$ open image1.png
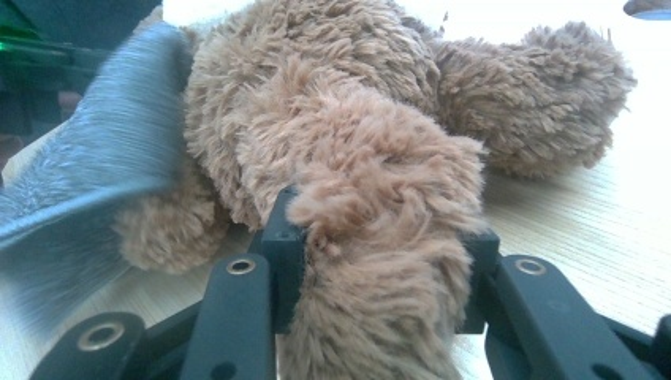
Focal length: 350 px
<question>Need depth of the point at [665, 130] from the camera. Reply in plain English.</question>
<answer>The z-distance from the camera to the point at [665, 130] is 18.8 centimeters.</answer>
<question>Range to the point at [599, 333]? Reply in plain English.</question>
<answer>The distance from the camera to the point at [599, 333] comes out to 5.3 centimeters.</answer>
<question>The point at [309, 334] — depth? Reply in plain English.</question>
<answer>The scene depth at the point at [309, 334] is 7.0 centimeters.</answer>
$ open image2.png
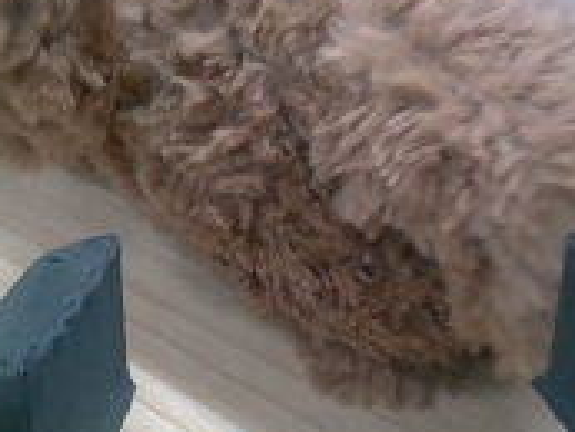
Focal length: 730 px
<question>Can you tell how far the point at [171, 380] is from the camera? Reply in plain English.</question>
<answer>In camera coordinates, the point at [171, 380] has a depth of 19.5 centimeters.</answer>
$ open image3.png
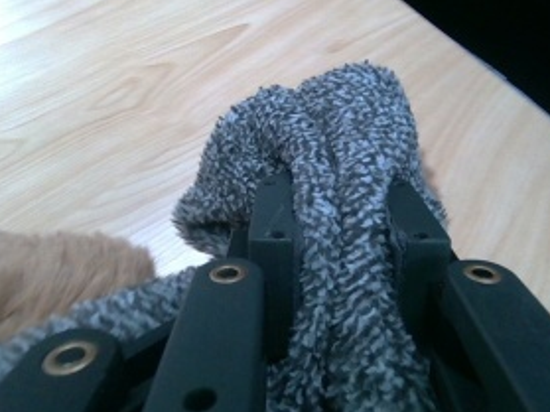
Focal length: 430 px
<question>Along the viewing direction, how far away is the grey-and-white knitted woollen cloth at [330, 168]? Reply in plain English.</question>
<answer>The distance from the camera to the grey-and-white knitted woollen cloth at [330, 168] is 10.0 centimeters.</answer>
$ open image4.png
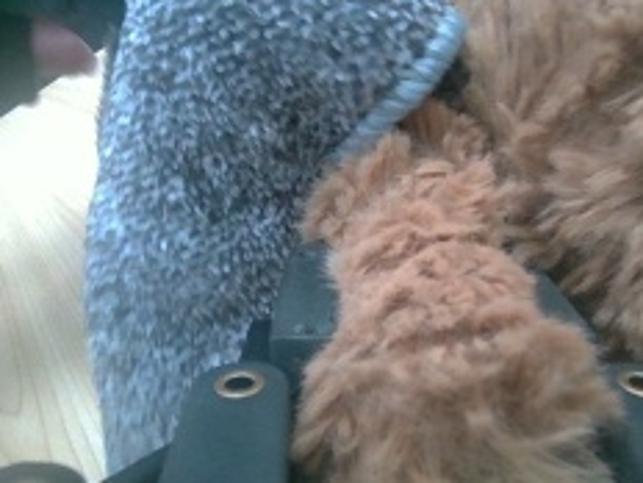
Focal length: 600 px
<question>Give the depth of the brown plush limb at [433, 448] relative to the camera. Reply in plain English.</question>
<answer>Looking through the camera, the brown plush limb at [433, 448] is about 6.4 centimeters away.</answer>
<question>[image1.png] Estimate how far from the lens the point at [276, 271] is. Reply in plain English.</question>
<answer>Looking through the camera, the point at [276, 271] is about 7.4 centimeters away.</answer>
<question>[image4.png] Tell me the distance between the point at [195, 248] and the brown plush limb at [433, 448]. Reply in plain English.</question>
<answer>The vector from the point at [195, 248] to the brown plush limb at [433, 448] has a length of 7.4 centimeters.</answer>
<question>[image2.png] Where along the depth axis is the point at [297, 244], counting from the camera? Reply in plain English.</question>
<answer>From where the picture was taken, the point at [297, 244] is about 16.5 centimeters away.</answer>
